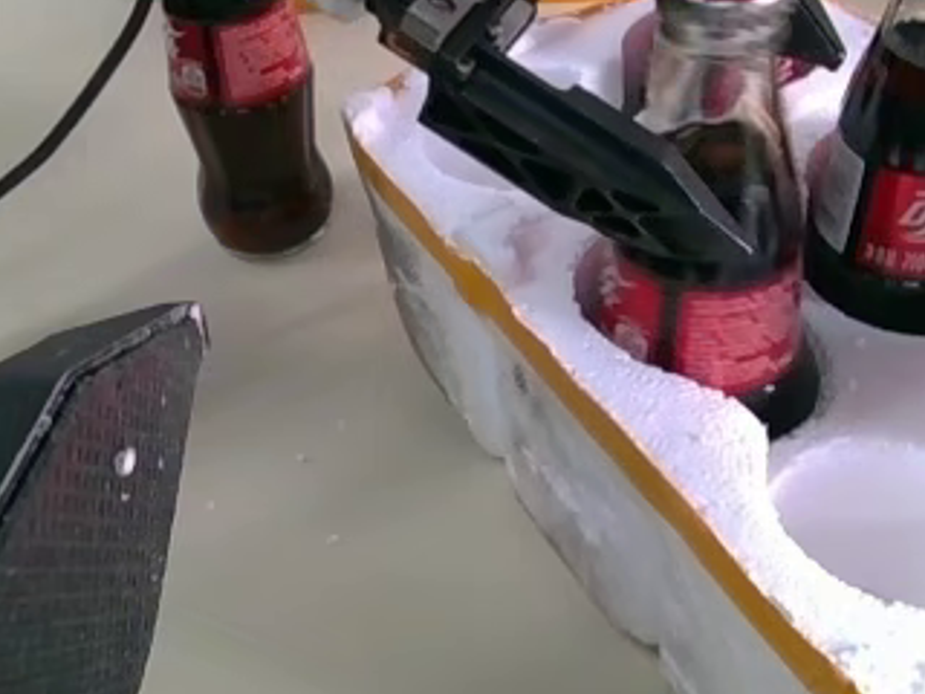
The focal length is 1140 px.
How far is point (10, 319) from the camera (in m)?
0.457
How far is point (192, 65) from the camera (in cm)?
40.8
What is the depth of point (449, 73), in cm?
24.6
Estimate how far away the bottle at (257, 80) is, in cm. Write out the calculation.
Real size ≈ 5.1 cm
Opposite edges: (175, 95), (311, 71)
Size in the image = sqrt((311 - 175)^2 + (95 - 71)^2) = 138 px
Depth = focal length * real size / size in the image = 1140 * 5.1 / 138 = 42.1 cm
